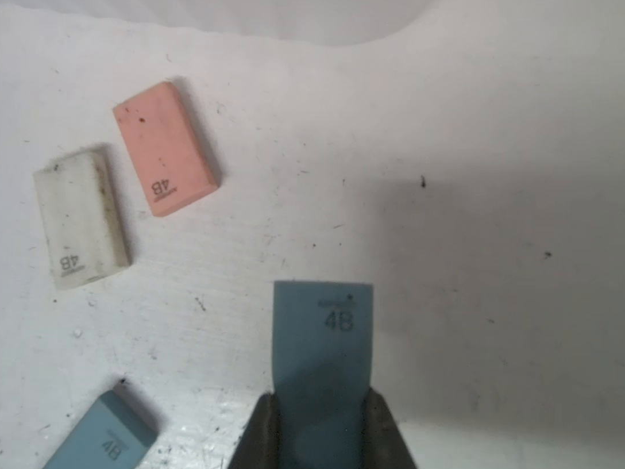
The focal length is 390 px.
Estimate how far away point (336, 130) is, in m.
0.155
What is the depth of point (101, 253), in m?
0.143
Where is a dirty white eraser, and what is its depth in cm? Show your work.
Location: (83, 231)
Edge pixels: (64, 158), (93, 280)
Size in pixels = √((93 − 64)² + (280 − 158)²) = 125 px
Physical size ≈ 4.6 cm
Distance = focal length × physical size ÷ size in pixels = 390 × 4.6 ÷ 125 = 14.4 cm
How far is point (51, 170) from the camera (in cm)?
14.9
